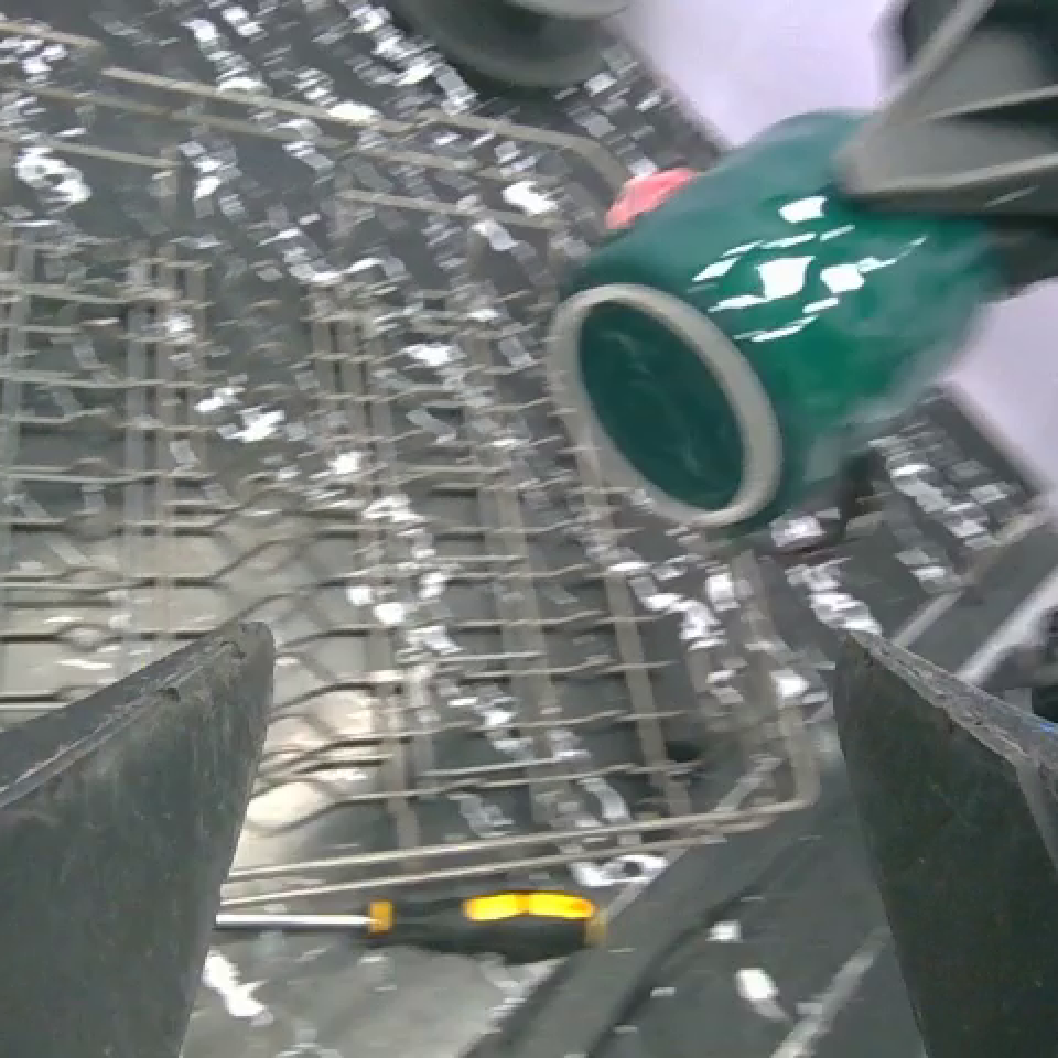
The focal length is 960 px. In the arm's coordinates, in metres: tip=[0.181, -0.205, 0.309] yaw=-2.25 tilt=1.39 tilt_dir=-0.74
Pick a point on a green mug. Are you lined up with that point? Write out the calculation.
Green mug: pixel (765, 314)
Spot straight below the gripper: (369, 908)
Error right in the image ≈ 0.050 m
Error up in the image ≈ 0.086 m
Image right, in the arm's axes = (cos(yaw), sin(yaw)) = (cos(-2.25), sin(-2.25)) = (-0.628, -0.778)
Image up, in the arm's axes = (-sin(yaw), cos(yaw)) = (0.778, -0.628)
Move = error right × image right + error up × image up = 0.050 × (-0.628, -0.778) + 0.086 × (0.778, -0.628) = (0.036, -0.093) m
New position = tip + move = (0.181, -0.205) + (0.036, -0.093) = (0.217, -0.298) m
Length of the move = √(0.036² + (-0.093)²) = 0.100 m
Lined up (within 0.02 m)? 0.100 ≥ 0.02, so no
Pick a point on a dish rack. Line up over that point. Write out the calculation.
Dish rack: pixel (117, 309)
Spot straight below the gripper: (369, 908)
Error right in the image ≈ -0.160 m
Error up in the image ≈ 0.294 m
Image right, in the arm's axes = (cos(yaw), sin(yaw)) = (cos(-2.25), sin(-2.25)) = (-0.628, -0.778)
Image up, in the arm's axes = (-sin(yaw), cos(yaw)) = (0.778, -0.628)
Move = error right × image right + error up × image up = -0.160 × (-0.628, -0.778) + 0.294 × (0.778, -0.628) = (0.329, -0.060) m
New position = tip + move = (0.181, -0.205) + (0.329, -0.060) = (0.510, -0.265) m
Length of the move = √(0.329² + (-0.060)²) = 0.334 m
Lined up before moving (within 0.02 m)? 0.334 ≥ 0.02, so no
